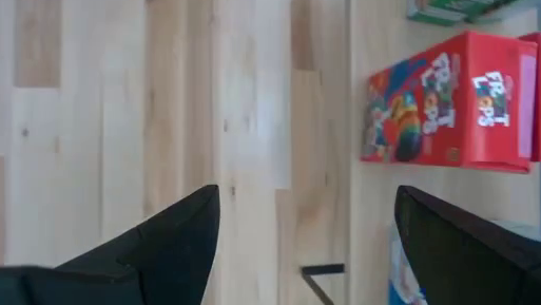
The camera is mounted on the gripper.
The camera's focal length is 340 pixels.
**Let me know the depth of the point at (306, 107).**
about 43.4 centimeters

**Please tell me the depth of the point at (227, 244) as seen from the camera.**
about 41.2 centimeters

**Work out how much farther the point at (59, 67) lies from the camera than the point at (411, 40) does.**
about 8.0 centimeters

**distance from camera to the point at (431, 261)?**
about 8.5 centimeters

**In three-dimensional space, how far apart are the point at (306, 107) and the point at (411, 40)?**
about 16.4 centimeters

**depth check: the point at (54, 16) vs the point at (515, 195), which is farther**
the point at (54, 16)

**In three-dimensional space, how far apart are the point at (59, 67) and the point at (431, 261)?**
about 42.0 centimeters

